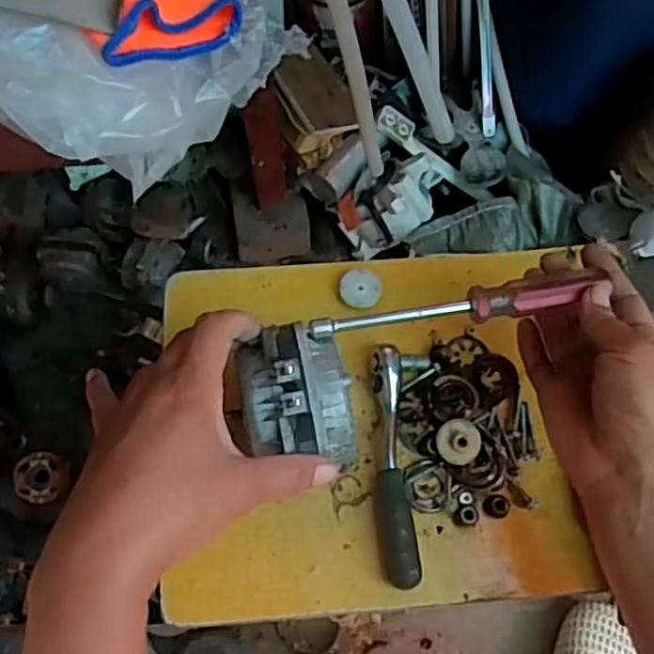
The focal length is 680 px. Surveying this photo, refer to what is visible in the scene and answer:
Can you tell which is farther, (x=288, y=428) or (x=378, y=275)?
(x=378, y=275)

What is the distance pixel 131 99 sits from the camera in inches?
10.88

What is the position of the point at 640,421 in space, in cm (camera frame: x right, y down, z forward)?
(15.2, 4.6, 32.8)

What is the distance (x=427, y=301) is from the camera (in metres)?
0.489

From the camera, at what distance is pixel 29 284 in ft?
2.931

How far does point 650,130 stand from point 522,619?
0.609 meters

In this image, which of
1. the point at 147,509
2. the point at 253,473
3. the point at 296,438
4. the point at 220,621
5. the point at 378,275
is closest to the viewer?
the point at 147,509

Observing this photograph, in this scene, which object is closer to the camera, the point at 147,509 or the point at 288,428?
the point at 147,509

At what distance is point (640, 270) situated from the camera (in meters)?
0.836

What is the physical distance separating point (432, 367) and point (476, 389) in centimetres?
3.2

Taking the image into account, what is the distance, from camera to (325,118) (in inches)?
33.96

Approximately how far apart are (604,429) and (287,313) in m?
0.228

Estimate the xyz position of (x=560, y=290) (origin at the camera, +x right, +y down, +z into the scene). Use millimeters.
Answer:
(136, -21, 395)

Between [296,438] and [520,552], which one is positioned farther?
[520,552]

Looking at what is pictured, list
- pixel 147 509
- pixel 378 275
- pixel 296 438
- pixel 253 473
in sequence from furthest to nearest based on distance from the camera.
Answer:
1. pixel 378 275
2. pixel 296 438
3. pixel 253 473
4. pixel 147 509

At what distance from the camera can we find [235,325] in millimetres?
364

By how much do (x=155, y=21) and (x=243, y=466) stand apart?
200mm

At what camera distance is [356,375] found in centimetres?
46.3

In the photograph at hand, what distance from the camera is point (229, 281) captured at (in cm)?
48.3

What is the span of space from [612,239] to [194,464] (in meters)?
0.772

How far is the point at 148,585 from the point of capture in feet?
0.923

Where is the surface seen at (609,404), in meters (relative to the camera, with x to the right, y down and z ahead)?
(0.141, 0.039, 0.337)

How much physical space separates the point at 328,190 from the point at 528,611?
1.919 ft
